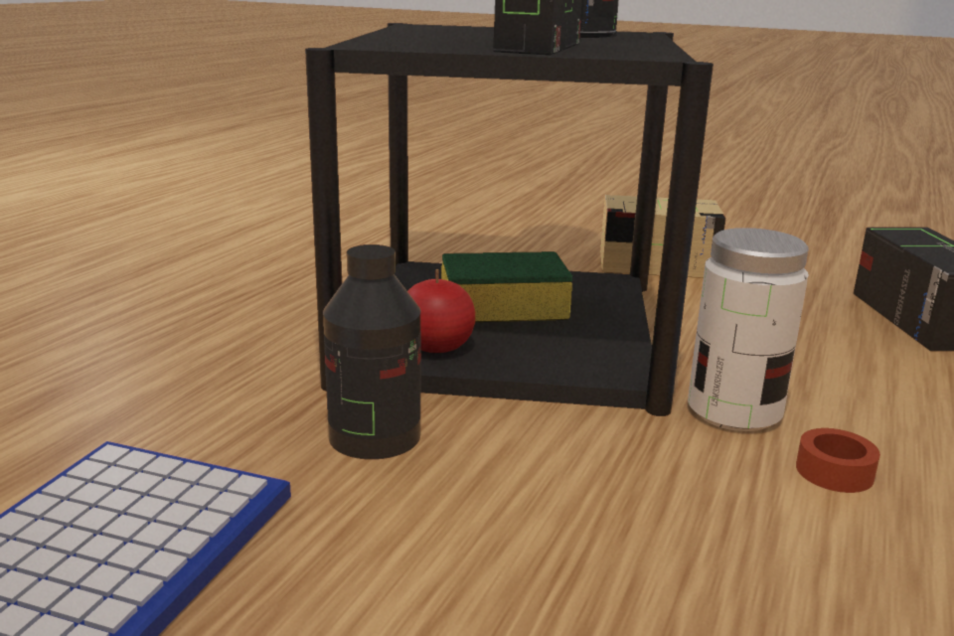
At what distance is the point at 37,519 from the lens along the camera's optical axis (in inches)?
18.63

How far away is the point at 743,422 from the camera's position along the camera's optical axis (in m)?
0.602

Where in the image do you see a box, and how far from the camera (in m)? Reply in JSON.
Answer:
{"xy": [910, 282], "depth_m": 0.775}

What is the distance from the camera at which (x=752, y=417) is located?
60.0cm

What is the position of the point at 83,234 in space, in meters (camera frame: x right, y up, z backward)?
(-0.445, 0.095, -0.997)

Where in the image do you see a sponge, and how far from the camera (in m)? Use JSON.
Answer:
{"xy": [512, 284], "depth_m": 0.735}

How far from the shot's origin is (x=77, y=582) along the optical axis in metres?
0.424

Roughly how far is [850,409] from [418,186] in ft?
2.434

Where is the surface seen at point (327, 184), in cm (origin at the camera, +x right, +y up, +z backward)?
(-10.1, 9.0, -59.2)

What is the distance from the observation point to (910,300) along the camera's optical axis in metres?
0.775

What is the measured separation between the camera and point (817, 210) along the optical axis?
1.177m

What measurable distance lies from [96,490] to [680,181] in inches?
15.61

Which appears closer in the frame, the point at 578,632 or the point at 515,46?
the point at 578,632

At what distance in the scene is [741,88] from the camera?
7.646 ft

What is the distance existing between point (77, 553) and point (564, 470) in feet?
0.926

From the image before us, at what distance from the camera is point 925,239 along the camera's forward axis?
812mm

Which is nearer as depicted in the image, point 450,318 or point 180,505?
point 180,505

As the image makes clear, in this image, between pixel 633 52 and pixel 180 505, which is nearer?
pixel 180 505

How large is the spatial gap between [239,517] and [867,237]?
0.651 meters
